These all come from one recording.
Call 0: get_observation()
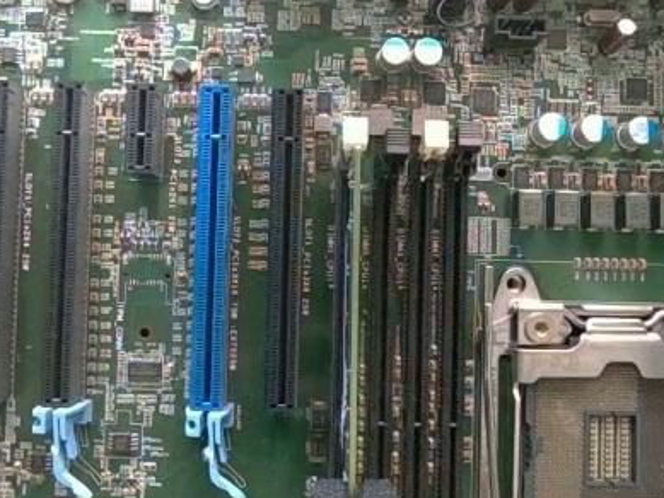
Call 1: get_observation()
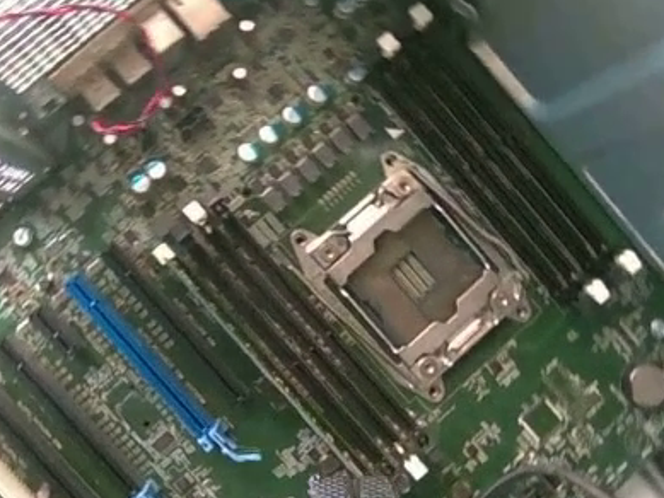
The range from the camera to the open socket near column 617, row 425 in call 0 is 0.197 meters.
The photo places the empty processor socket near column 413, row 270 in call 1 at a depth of 0.316 meters.
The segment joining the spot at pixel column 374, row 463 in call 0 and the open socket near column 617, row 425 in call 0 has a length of 0.072 meters.
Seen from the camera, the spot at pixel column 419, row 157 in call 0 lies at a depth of 0.190 meters.
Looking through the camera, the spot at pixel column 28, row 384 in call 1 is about 0.294 meters away.
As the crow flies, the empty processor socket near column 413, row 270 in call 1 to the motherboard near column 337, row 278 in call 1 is 0.038 meters.
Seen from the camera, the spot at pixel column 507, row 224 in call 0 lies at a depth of 0.200 meters.
